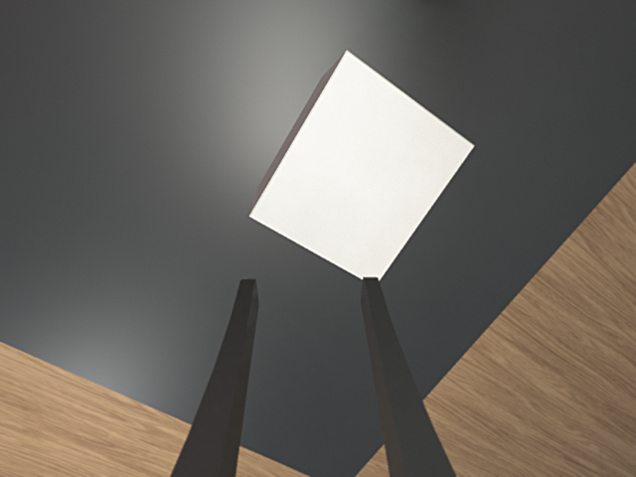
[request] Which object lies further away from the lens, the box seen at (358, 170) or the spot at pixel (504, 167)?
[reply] The spot at pixel (504, 167)
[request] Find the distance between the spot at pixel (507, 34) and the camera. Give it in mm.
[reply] 259 millimeters
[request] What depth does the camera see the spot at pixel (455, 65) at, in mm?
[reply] 261 millimeters
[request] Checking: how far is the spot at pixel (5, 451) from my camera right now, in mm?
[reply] 1033 millimeters
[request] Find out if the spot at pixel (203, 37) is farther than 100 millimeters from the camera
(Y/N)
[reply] Y
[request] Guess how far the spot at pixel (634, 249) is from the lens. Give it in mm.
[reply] 1068 millimeters
